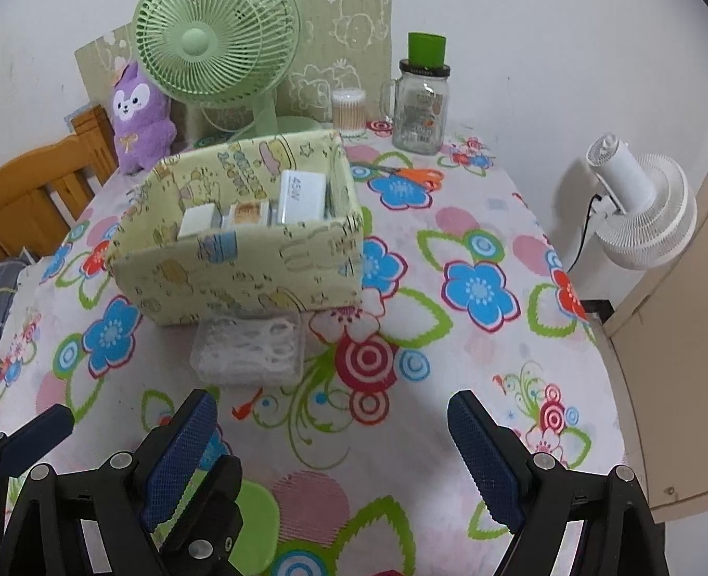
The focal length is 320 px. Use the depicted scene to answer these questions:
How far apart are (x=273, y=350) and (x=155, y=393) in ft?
0.38

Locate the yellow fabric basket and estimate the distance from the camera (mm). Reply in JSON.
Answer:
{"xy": [241, 273], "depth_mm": 217}

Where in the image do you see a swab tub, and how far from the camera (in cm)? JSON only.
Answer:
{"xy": [349, 108], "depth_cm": 45.0}

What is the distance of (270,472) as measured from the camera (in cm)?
19.2

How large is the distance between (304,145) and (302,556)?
0.35 metres

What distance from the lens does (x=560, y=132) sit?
0.54 meters

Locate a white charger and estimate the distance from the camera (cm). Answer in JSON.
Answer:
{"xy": [305, 194], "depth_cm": 30.0}

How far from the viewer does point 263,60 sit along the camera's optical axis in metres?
0.28

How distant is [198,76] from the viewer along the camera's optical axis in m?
0.28

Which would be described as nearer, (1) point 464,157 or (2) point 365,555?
(2) point 365,555

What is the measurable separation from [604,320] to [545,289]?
122.4 cm

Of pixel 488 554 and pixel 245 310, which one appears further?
pixel 245 310

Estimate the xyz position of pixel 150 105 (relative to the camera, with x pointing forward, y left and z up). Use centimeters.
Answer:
(38.8, 32.7, 30.9)

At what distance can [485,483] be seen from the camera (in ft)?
0.25

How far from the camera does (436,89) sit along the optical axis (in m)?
0.37

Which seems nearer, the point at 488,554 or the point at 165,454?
the point at 165,454

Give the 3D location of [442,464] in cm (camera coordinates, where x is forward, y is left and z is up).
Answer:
(19.6, -6.5, -12.2)

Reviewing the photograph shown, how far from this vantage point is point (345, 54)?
441 millimetres

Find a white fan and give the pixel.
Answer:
(641,205)

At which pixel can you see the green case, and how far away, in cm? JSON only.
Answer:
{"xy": [253, 528], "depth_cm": 15.9}

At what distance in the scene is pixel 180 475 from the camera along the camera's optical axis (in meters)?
0.07

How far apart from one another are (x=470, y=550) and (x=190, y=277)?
11.00 inches
